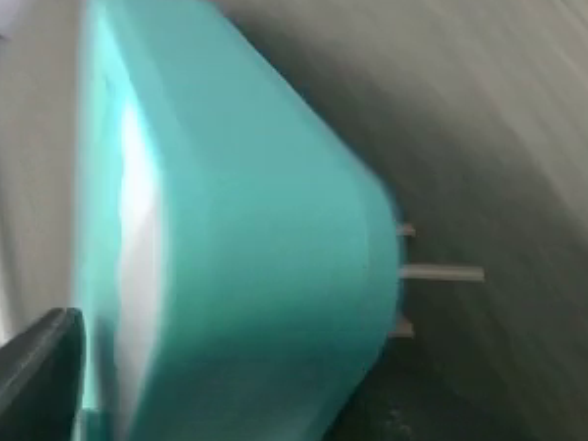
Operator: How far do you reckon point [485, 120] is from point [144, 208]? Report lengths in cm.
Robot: Around 6 cm
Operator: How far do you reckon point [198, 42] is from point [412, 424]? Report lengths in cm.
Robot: Around 9 cm
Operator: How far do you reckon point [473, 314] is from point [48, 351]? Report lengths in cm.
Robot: Around 7 cm
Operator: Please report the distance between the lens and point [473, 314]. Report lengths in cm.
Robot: Around 13 cm
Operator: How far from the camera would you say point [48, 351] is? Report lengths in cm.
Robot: Around 11 cm
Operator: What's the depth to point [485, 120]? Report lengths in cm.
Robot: Around 13 cm
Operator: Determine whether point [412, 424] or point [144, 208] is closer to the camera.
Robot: Point [412, 424]
